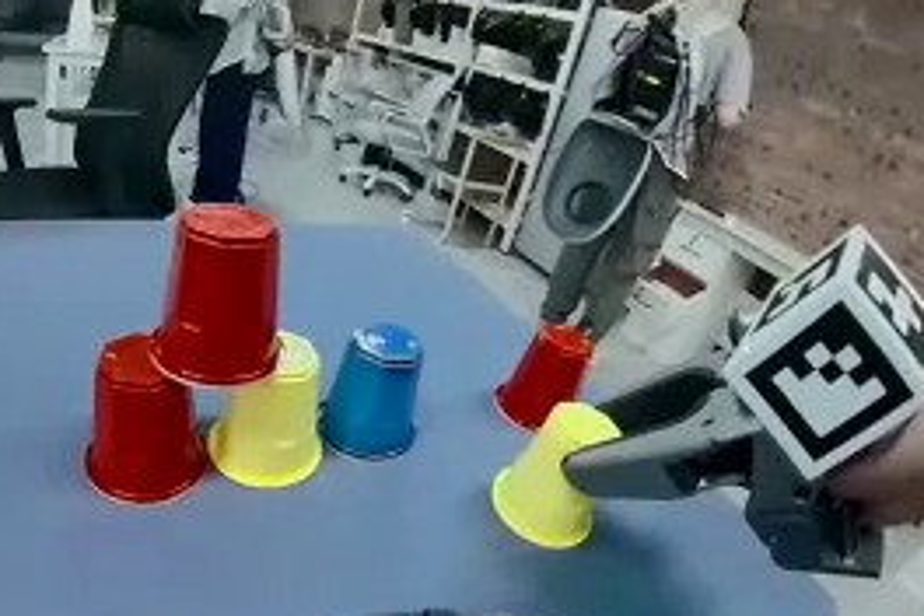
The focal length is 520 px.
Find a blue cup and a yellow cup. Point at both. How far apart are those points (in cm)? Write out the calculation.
Blue cup: at (369, 421), depth ~ 34.8 cm
Yellow cup: at (533, 495), depth ~ 32.8 cm
Gap in the image plane ~ 11.6 cm
Depth gap = 34.8 - 32.8 = 2.0 cm
Total distance = sqrt(gap in the image plane**2 + depth gap**2) = sqrt(11.6**2 + 2.0**2) = 11.8 cm
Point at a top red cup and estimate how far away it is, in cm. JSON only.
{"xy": [554, 358], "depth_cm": 41.5}
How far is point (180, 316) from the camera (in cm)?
24.7
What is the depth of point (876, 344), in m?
0.167
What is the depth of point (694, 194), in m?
2.723
